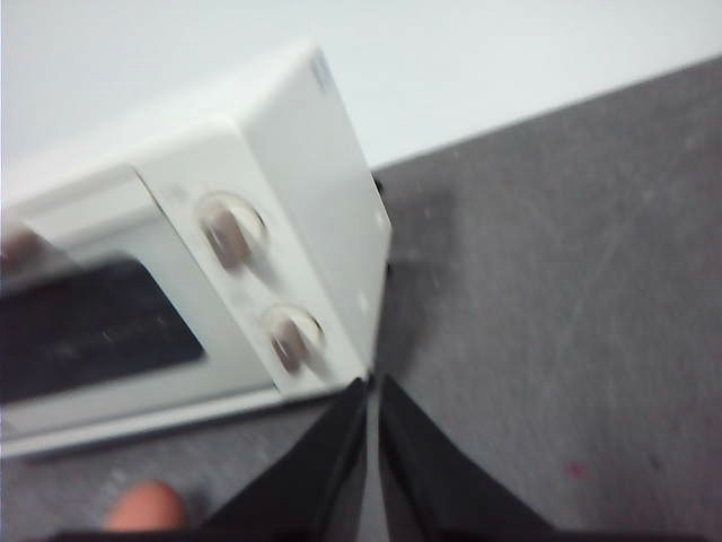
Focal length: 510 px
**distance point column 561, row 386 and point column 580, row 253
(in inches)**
5.4 in.

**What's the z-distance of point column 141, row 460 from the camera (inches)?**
15.2 in.

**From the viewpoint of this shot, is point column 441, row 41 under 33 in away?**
Yes.

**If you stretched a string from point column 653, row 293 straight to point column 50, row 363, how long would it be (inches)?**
16.3 in.

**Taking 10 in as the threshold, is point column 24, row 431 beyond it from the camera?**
Yes.

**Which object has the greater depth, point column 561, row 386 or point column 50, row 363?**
Point column 50, row 363.

